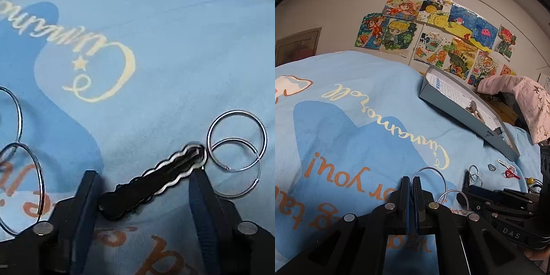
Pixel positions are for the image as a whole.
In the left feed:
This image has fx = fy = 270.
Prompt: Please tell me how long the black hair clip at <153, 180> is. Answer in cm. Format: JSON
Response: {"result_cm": 5.2}

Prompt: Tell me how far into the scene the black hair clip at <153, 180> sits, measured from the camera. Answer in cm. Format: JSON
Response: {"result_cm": 10.7}

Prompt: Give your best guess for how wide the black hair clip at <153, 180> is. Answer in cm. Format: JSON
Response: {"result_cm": 1.2}

